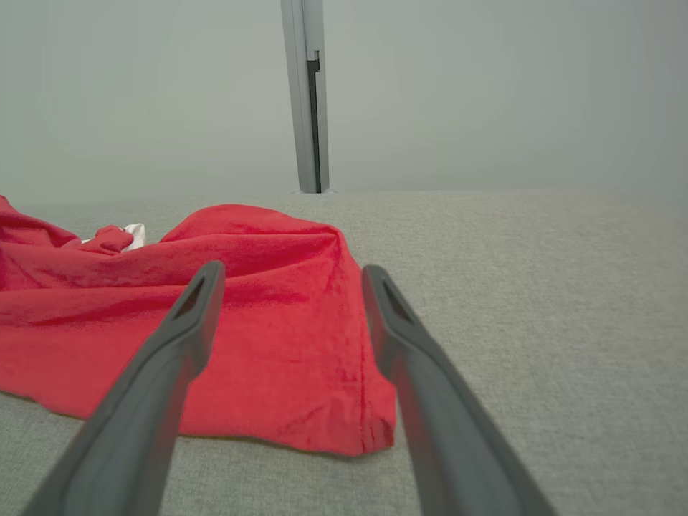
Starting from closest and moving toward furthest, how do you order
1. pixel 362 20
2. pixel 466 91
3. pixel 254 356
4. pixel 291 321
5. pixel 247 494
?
1. pixel 247 494
2. pixel 254 356
3. pixel 291 321
4. pixel 362 20
5. pixel 466 91

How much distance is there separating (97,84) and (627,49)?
917 mm

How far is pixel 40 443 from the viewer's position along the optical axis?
0.548ft

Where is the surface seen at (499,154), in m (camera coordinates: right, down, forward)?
(0.278, -0.189, 0.670)

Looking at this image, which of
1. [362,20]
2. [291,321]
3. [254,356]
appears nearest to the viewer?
[254,356]

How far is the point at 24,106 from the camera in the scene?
642 mm

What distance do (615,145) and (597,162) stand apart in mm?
36

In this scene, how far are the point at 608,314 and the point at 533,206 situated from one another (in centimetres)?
17.3

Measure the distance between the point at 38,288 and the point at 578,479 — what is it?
1.120ft

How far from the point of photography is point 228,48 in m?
0.58

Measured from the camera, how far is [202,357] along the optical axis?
82 mm

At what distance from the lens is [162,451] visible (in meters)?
0.06

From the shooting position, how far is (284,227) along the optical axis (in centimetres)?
29.8

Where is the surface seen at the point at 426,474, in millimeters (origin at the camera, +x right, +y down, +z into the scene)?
(15, 39, 65)

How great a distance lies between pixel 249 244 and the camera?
260 mm

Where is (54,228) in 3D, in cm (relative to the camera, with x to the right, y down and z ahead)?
(-24.6, -2.5, 26.5)

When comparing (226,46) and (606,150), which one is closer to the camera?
(226,46)

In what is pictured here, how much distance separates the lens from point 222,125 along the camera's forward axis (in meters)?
0.65

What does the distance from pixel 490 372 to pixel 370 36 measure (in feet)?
1.84

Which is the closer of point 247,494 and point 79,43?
point 247,494

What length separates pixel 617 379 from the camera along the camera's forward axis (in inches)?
8.10

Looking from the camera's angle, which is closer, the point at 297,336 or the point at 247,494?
the point at 247,494

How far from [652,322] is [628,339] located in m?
0.03
